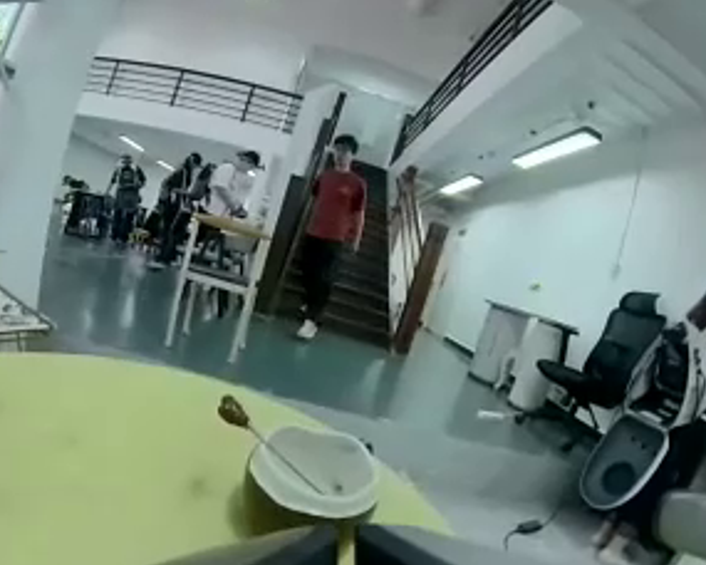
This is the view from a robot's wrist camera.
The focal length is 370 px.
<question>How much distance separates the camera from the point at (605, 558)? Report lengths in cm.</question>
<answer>126.5</answer>
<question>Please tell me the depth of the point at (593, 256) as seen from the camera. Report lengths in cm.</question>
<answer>285.1</answer>
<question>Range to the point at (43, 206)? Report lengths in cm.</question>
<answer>138.7</answer>
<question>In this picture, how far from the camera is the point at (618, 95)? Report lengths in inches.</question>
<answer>93.6</answer>
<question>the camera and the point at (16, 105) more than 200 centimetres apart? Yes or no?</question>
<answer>No</answer>
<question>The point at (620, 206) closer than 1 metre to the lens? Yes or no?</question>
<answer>No</answer>
